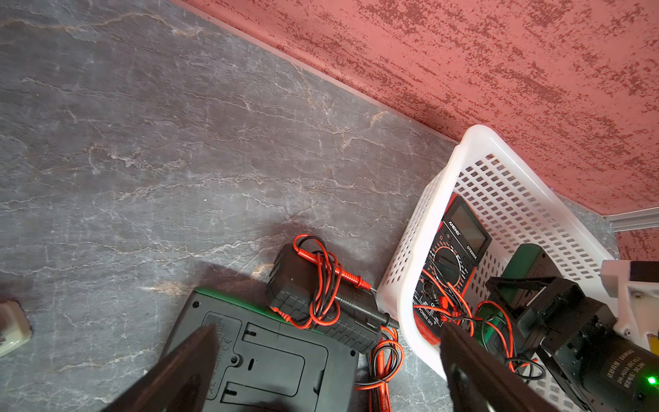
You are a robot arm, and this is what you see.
1. Suppose the picture were reflected as in a mirror. Where would the gripper sit relative to the red multimeter seen at (x=461, y=242), left or right?
right
2. To back away from the red multimeter seen at (x=461, y=242), should the gripper move toward the right or left side of the image?
left
